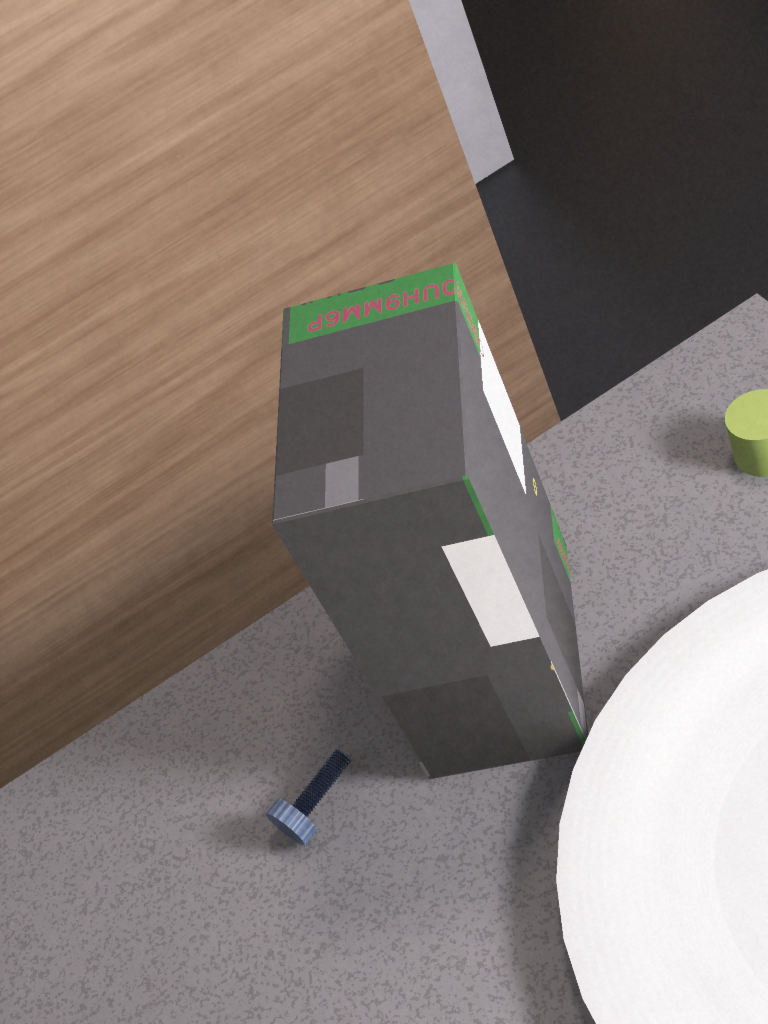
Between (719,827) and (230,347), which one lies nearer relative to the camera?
(719,827)

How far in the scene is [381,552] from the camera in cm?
46.6

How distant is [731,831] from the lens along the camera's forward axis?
0.51 m

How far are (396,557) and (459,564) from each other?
0.02 m

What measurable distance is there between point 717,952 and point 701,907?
0.054 feet

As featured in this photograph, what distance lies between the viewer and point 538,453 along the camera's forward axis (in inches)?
25.84

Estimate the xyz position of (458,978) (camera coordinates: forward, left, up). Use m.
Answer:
(0.515, -0.026, -0.160)

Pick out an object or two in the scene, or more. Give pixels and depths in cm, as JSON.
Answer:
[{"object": "box", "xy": [427, 523], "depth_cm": 45.6}]

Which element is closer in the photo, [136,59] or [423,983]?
[423,983]

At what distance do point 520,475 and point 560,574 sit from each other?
0.06 metres

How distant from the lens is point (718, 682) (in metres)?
0.54

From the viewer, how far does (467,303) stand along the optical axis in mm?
510

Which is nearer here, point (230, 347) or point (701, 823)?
point (701, 823)

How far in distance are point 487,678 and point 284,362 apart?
0.13 meters

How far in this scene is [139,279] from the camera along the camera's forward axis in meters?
0.94

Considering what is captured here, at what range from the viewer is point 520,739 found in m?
0.55

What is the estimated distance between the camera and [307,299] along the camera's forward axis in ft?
3.31

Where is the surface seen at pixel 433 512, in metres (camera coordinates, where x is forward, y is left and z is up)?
(0.452, -0.015, 0.000)
